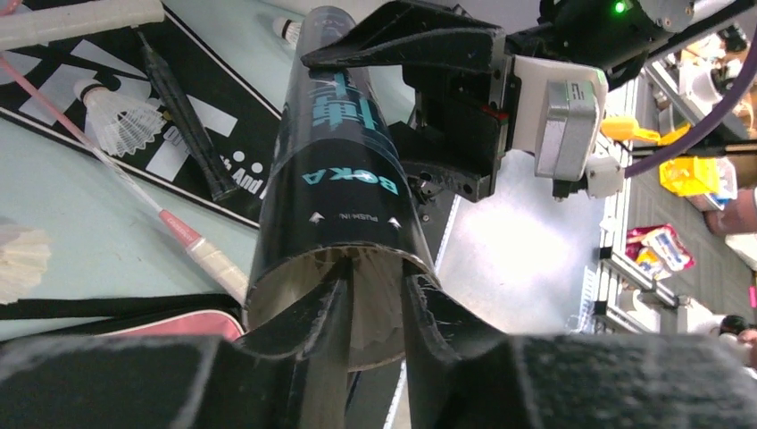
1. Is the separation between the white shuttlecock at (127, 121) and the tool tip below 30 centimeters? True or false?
false
